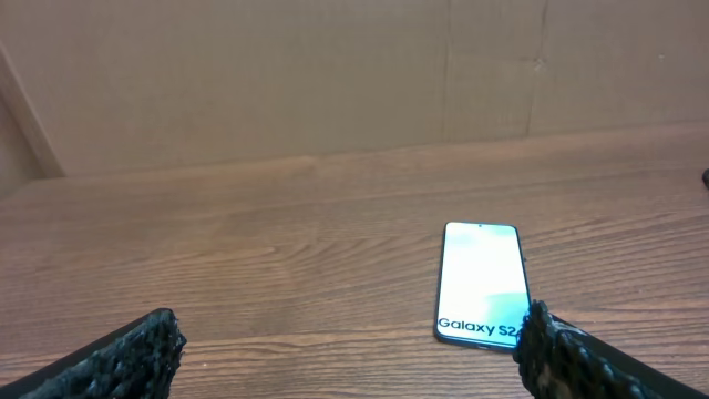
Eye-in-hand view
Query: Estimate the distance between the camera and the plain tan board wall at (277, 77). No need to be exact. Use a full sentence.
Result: Measured from the camera, the plain tan board wall at (277, 77) is 533 millimetres away.
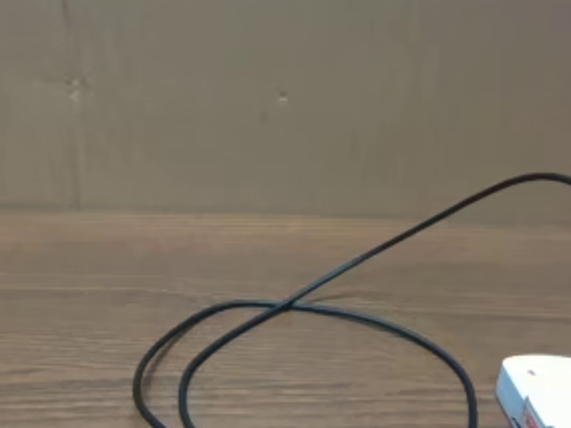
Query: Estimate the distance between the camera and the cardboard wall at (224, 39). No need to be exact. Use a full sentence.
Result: Measured from the camera, the cardboard wall at (224, 39) is 572 millimetres away.
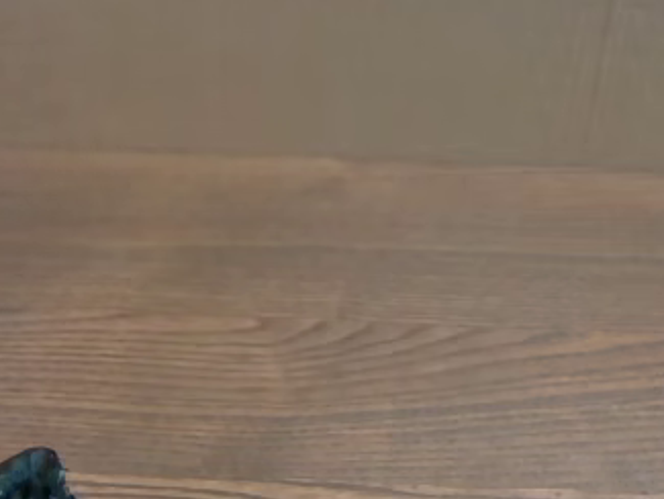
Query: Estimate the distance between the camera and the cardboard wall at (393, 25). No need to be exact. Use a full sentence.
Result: Measured from the camera, the cardboard wall at (393, 25) is 557 millimetres away.
